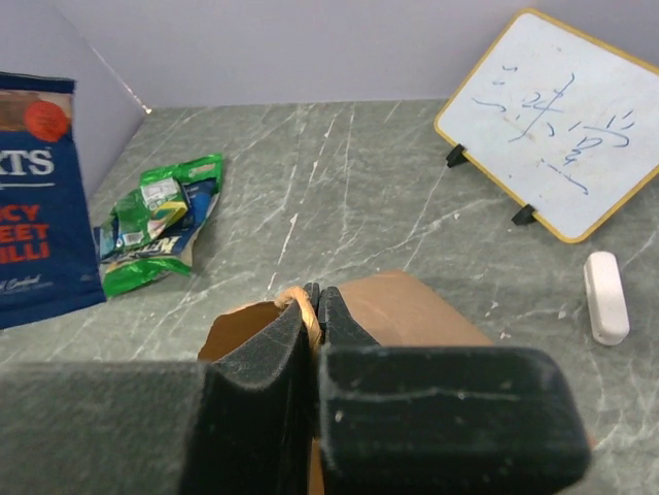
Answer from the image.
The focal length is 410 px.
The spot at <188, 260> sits 26.1 inches from the camera.
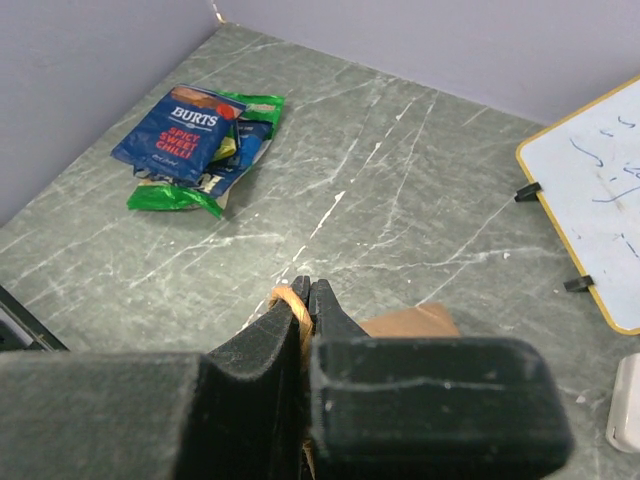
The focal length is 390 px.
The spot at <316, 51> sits 31.9 inches from the camera.
